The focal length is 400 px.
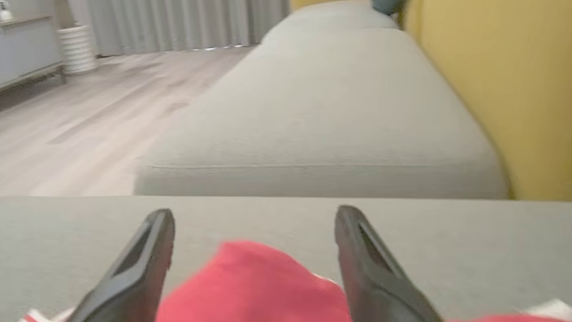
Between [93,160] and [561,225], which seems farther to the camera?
[93,160]

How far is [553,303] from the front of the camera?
242 millimetres

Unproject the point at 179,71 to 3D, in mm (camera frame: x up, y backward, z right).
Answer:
(652, -2923, -785)

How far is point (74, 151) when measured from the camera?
1.620 metres

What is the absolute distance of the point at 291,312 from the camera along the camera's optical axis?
0.573ft

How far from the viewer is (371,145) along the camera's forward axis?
57.2cm

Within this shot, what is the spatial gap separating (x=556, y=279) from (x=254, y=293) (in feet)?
0.705

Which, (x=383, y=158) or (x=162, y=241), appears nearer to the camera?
(x=162, y=241)

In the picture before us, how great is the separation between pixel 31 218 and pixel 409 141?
0.486m

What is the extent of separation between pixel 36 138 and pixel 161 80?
41.36 inches

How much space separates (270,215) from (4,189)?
4.559 feet

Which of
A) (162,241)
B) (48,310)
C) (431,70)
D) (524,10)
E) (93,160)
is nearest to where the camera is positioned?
(162,241)

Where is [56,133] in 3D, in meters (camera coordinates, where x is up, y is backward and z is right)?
(0.136, -1.871, -1.122)

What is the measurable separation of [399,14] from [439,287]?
1.734 metres

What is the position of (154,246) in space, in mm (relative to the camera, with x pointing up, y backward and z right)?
(-20, -89, -30)

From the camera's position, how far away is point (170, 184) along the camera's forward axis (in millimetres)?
594

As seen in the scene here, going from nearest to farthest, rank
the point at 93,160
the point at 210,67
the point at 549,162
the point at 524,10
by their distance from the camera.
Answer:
the point at 549,162, the point at 524,10, the point at 93,160, the point at 210,67

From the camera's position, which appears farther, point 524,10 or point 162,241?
point 524,10

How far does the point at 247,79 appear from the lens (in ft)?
3.049

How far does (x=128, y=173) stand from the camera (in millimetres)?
1376

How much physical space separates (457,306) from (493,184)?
1.180ft

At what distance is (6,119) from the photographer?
7.244 ft

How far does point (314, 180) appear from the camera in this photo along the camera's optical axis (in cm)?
56.1
